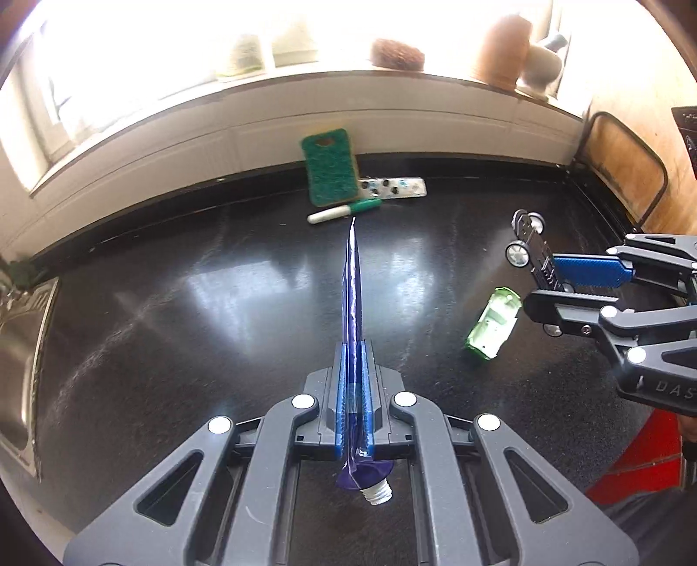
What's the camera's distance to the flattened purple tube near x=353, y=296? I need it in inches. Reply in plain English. The distance from the camera to the flattened purple tube near x=353, y=296 is 5.0 inches.
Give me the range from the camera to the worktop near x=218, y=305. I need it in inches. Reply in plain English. By my estimate, the worktop near x=218, y=305 is 10.6 inches from the camera.
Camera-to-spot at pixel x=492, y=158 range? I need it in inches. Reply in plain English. The range from the camera to the spot at pixel x=492, y=158 is 15.4 inches.
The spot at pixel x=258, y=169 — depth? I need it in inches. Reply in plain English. Seen from the camera, the spot at pixel x=258, y=169 lies at a depth of 13.7 inches.
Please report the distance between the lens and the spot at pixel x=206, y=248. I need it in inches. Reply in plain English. Seen from the camera, the spot at pixel x=206, y=248 lies at a depth of 12.4 inches.
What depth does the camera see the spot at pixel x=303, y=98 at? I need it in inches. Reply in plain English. In camera coordinates, the spot at pixel x=303, y=98 has a depth of 10.9 inches.
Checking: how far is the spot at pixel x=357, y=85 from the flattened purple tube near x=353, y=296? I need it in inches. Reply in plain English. Going straight from the spot at pixel x=357, y=85 to the flattened purple tube near x=353, y=296 covers 11.8 inches.
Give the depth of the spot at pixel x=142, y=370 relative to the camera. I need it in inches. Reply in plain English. The range from the camera to the spot at pixel x=142, y=370 is 8.6 inches.
